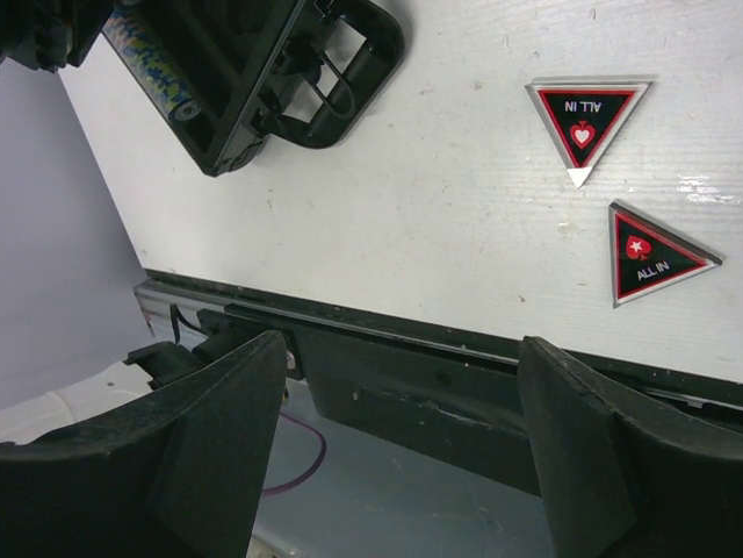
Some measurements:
### Given the gripper's current pointing direction, how far ahead of the fingertips is the triangular token at (655, 258)?
Estimated 0.123 m.

### For alignment with the triangular token at (655, 258), would you move the gripper left or right?
That's right.

